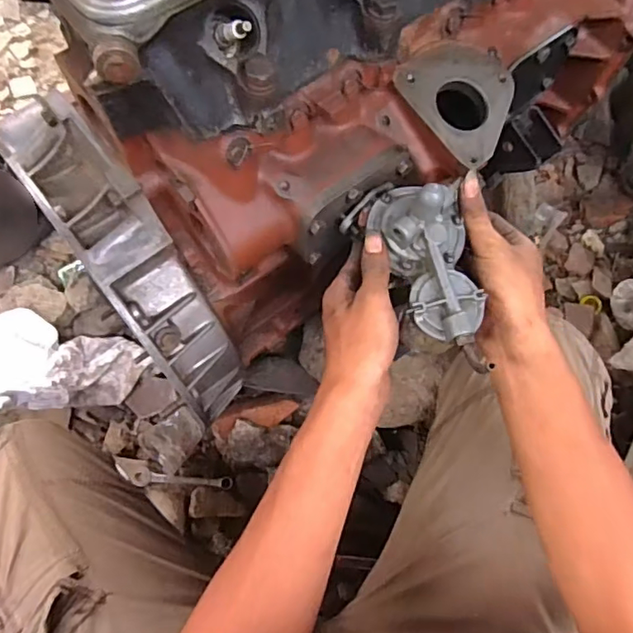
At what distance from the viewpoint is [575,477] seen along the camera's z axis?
0.370m

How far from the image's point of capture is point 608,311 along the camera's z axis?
0.822m

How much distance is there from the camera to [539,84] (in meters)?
0.569

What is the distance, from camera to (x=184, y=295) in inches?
19.50

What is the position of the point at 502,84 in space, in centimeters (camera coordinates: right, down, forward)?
(15.8, -19.7, 46.7)

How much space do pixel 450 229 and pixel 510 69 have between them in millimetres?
165

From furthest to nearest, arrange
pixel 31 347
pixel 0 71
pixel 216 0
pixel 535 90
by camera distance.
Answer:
pixel 0 71, pixel 31 347, pixel 535 90, pixel 216 0

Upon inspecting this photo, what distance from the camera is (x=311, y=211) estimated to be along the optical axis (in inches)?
16.93

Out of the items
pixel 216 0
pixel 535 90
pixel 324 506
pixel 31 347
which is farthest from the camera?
pixel 31 347

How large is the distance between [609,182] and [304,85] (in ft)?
2.272

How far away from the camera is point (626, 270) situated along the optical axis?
84.6cm

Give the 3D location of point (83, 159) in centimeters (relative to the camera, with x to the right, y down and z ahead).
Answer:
(-21.1, -14.2, 49.8)

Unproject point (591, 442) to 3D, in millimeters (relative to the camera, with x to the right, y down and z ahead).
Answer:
(188, 86, 375)

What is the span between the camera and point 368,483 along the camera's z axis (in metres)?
0.766

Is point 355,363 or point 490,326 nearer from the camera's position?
point 355,363

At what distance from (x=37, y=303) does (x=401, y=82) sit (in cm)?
64.9

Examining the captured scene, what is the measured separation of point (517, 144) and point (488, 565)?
454 mm

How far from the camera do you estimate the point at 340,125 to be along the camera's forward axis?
17.90 inches

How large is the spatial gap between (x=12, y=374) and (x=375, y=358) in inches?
22.78

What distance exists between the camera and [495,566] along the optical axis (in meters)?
0.456

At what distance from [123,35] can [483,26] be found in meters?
0.316

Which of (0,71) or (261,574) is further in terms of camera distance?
(0,71)

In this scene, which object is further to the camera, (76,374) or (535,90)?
(76,374)
